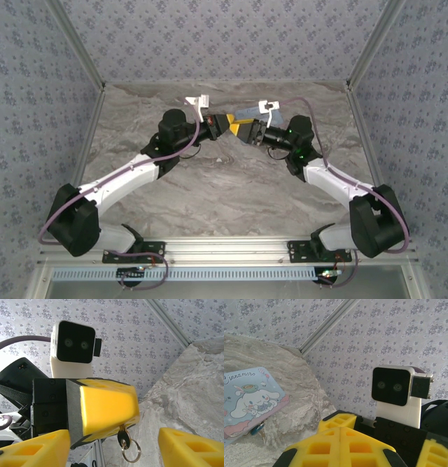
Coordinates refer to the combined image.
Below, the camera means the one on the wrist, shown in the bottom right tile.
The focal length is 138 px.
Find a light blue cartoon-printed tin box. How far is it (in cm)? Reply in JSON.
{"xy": [248, 398], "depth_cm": 29.7}
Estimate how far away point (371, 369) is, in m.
0.678
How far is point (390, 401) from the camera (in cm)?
15.4
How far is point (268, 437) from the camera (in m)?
0.358
